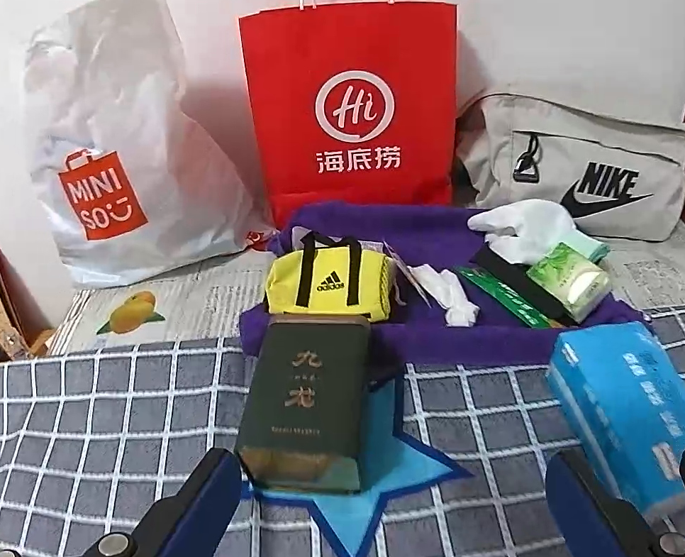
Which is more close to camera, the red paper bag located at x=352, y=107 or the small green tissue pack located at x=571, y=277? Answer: The small green tissue pack is in front.
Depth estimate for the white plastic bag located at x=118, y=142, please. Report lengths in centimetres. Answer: The depth is 37.0 centimetres.
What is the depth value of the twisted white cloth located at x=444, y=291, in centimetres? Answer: Estimated at 40.6 centimetres.
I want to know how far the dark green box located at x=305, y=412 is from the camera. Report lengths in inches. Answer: Maybe 10.4 inches.
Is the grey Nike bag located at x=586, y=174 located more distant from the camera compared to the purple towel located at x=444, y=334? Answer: yes
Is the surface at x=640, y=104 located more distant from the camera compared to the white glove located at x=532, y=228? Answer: yes
